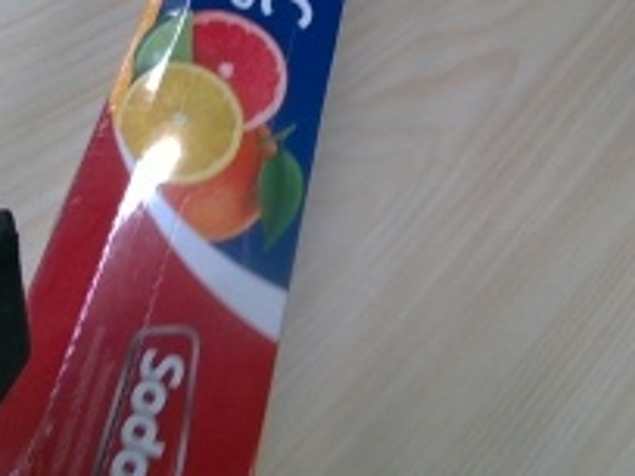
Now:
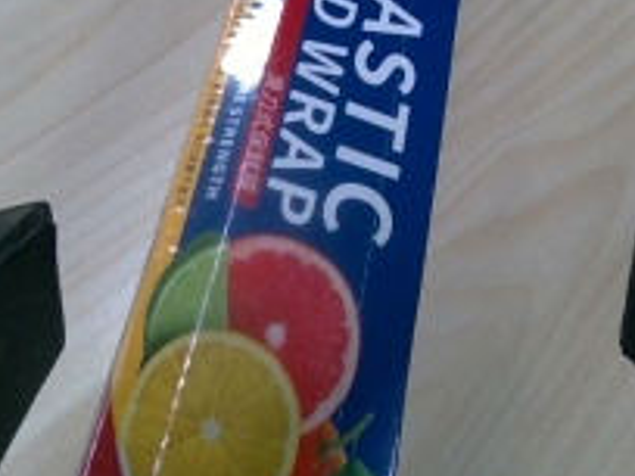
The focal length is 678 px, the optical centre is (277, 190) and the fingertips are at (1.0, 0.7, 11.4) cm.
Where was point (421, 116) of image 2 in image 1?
out of view
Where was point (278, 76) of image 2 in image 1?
out of view
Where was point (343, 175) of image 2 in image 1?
out of view
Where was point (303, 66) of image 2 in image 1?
out of view
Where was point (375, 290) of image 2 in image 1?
[298, 54]
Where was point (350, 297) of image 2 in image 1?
[280, 54]
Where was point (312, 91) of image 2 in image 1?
out of view
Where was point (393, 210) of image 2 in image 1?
[313, 7]
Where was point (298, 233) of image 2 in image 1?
[243, 13]
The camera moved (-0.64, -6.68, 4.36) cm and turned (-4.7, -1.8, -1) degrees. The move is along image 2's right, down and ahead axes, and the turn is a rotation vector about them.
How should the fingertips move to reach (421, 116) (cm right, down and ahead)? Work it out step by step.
Match in image 1: out of view, so can't triangulate
Depth by eye ≈ 14.2 cm
Right of the camera = (x − centre x) × depth / focal length = (421 − 277) × 14.2 / 678 = 3.0 cm
Down from the camera = (y − centre y) × depth / focal length = (116 − 190) × 14.2 / 678 = -1.5 cm
Offset = (right, down, depth) − fingertips = (3.0, -1.5, 14.2) − (1.0, 0.7, 11.4) = (2.0, -2.2, 2.8) cm
Would the fingertips close on that exact spot? no
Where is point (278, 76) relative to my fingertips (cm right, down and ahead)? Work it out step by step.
Match in image 1: out of view, so can't triangulate
Depth by eye ≈ 13.6 cm
Right of the camera = (x − centre x) × depth / focal length = (278 − 277) × 13.6 / 678 = 0.0 cm
Down from the camera = (y − centre y) × depth / focal length = (76 − 190) × 13.6 / 678 = -2.3 cm
Offset = (right, down, depth) − fingertips = (0.0, -2.3, 13.6) − (1.0, 0.7, 11.4) = (-1.0, -3.0, 2.2) cm
Would the fingertips close on that exact spot? no
